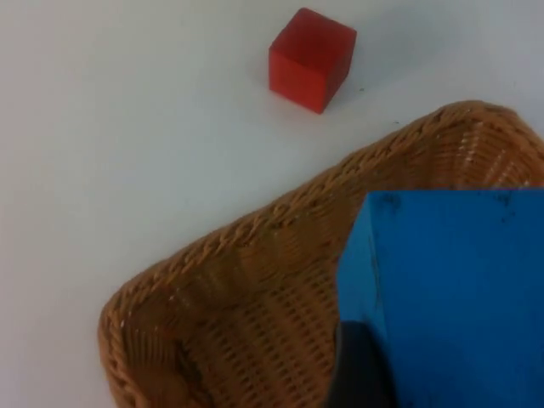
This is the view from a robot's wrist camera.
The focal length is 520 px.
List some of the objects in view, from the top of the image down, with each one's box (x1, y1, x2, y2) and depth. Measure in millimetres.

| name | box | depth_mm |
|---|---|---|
| red cube | [269, 8, 357, 113] | 377 |
| brown wicker basket | [99, 101, 544, 408] | 340 |

